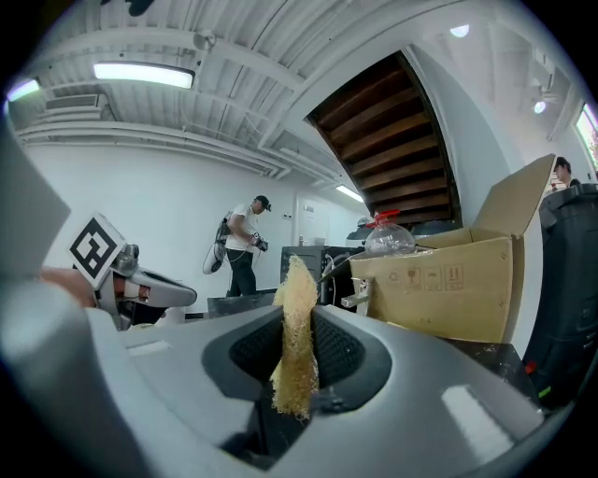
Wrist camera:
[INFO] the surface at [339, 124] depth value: 58.5 inches
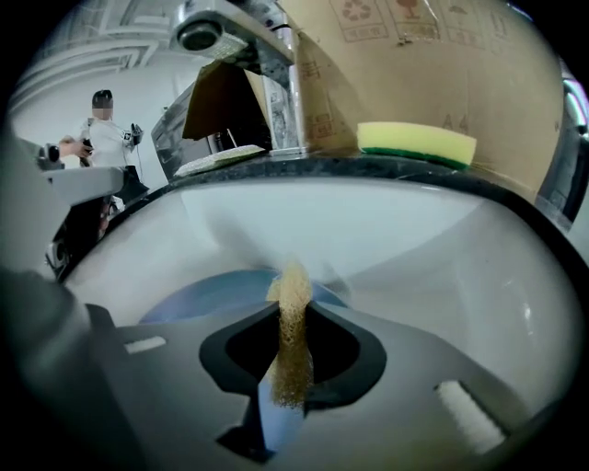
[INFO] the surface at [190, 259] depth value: 8.3 inches
